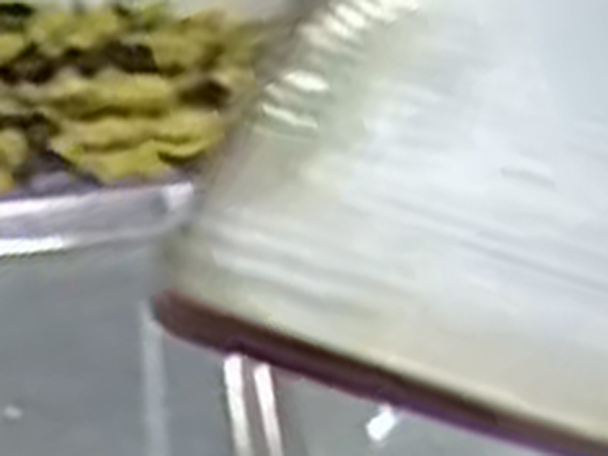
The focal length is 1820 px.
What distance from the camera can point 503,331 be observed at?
1.401 feet

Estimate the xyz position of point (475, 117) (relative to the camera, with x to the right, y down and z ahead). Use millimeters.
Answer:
(47, -31, 503)

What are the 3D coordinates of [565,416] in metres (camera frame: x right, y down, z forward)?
(0.060, 0.043, 0.411)

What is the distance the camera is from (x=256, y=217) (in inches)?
17.33

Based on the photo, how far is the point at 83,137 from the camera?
1057 millimetres

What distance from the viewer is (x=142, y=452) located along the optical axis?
0.665 metres

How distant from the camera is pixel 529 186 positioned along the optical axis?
48.0 centimetres

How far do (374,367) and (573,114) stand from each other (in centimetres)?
13.9

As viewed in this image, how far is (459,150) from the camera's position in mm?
489

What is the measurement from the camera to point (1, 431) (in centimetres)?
69.2

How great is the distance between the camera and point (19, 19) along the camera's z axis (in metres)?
1.341

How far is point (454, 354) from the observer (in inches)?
16.28

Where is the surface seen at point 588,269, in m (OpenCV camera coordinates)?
(0.072, 0.010, 0.454)
